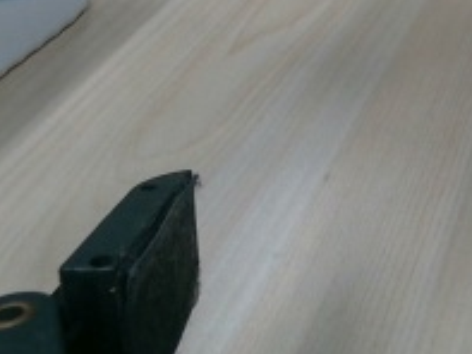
The 3D distance between the point at (254, 183) and the point at (420, 175) comes to 6cm.
The distance between the lens and the point at (149, 300) is 8cm.
The distance between the camera and the point at (137, 137) comes out to 22cm.
The distance separating the point at (312, 144) and the point at (137, 137) is roughly 7cm.
From the lens, the point at (312, 144) is about 21cm away.
The distance between the lens and the point at (44, 114) is 23cm.
The estimated depth of the point at (420, 175) from the camera is 19cm.
Measured from the camera, the point at (293, 75) is 23cm away.
